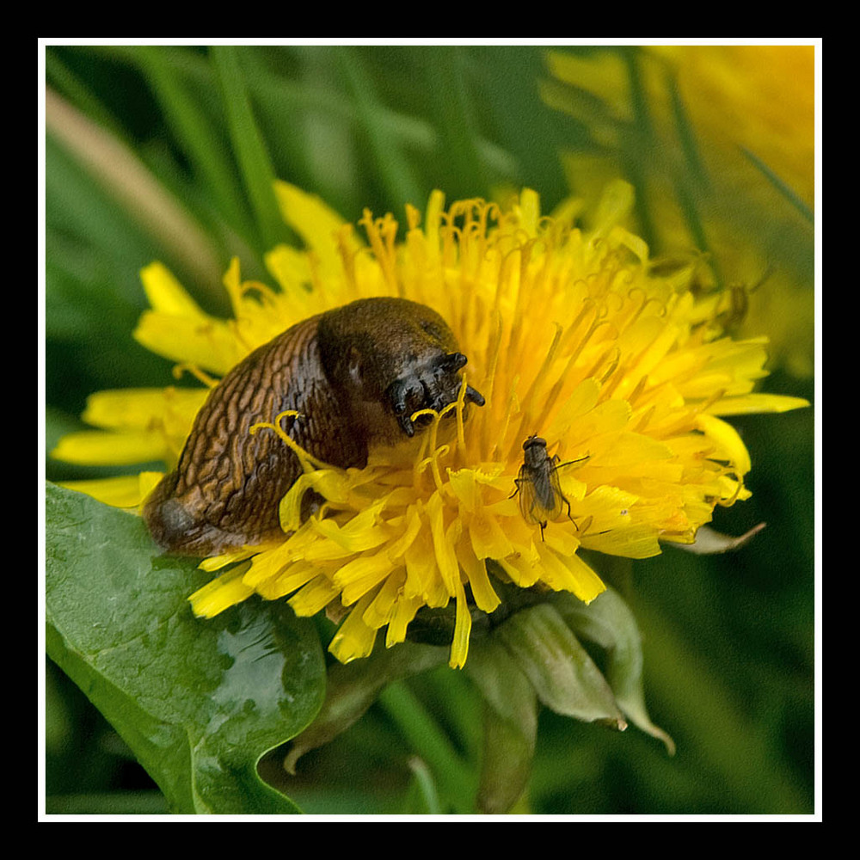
The breadth of the brown slug @ (334, 421) is about 0.3 inches.
The photo places the brown slug @ (334, 421) at a depth of 3.1 inches.
Weighing the yellow dandelion flower @ (466, 467) against the green grass blade @ (249, 147) for camera distance, the nearer is the yellow dandelion flower.
The fly @ (541, 484) is at a depth of 2.9 inches.
At full length, the yellow dandelion flower @ (466, 467) measures close to 1.7 inches.
Relative to the camera, the green leaf @ (175, 660) sits at a depth of 3.0 inches.
